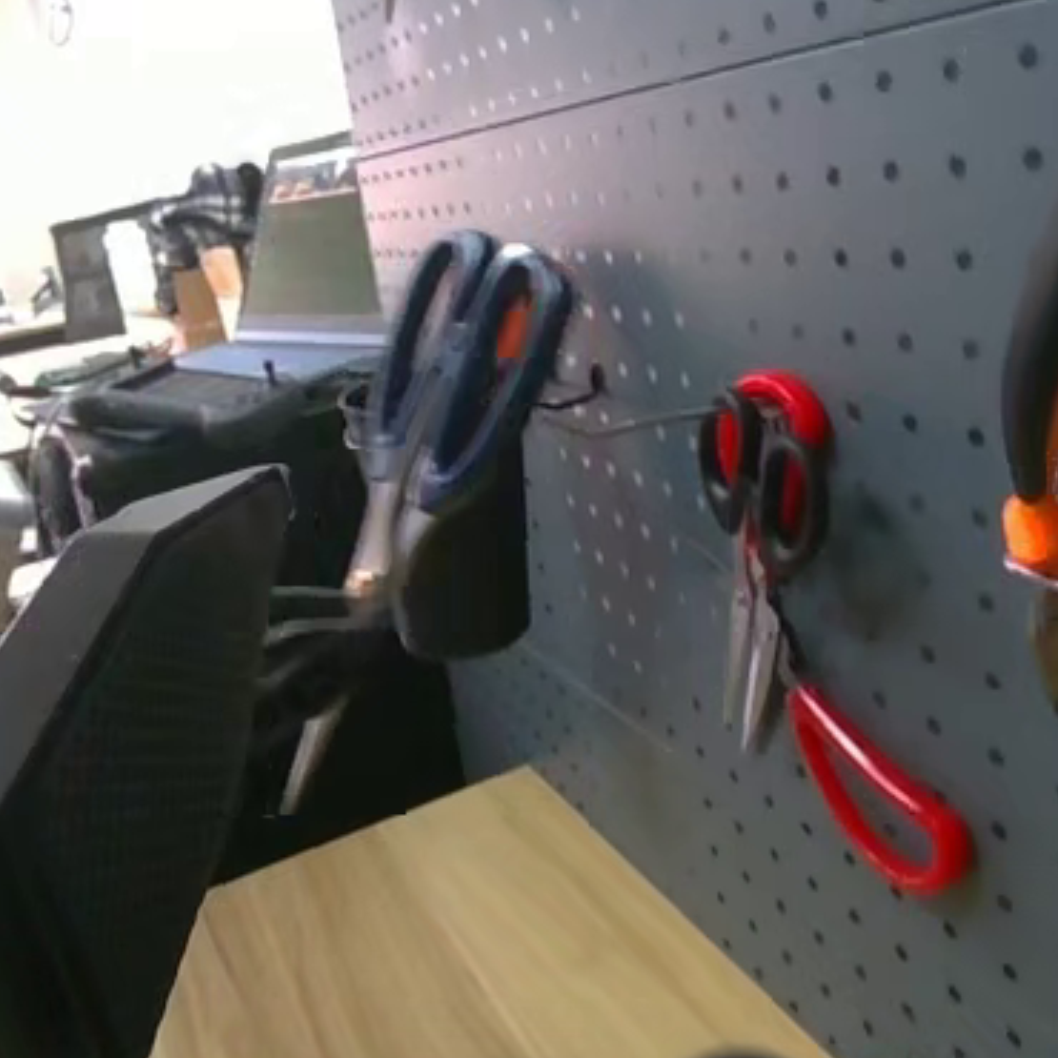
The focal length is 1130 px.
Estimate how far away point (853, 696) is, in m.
0.368
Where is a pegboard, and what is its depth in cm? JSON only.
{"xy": [813, 201], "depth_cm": 33.3}
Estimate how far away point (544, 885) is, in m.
0.588
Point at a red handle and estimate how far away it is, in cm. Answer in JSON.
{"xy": [822, 730], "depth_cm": 37.6}
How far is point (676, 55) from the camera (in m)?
0.381
